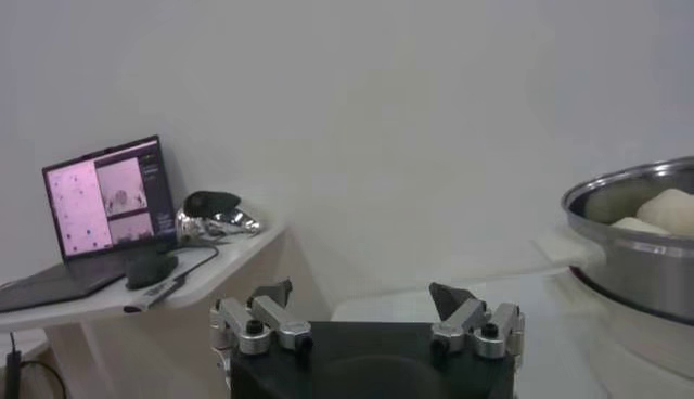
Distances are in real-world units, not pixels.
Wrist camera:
A straight line from point (281, 265) to point (86, 343) would be 475mm long.
Point (144, 355) lies at roughly 957mm from the camera.
The distance between the camera and point (281, 265) comes out to 832mm.
Along the camera's viewing axis, point (86, 343) is 804mm out.
From the look of it, point (183, 88) is 795mm from the camera.
Looking through the camera, point (565, 338) is about 513mm away.
Point (490, 191) appears at a camera distance of 712mm.
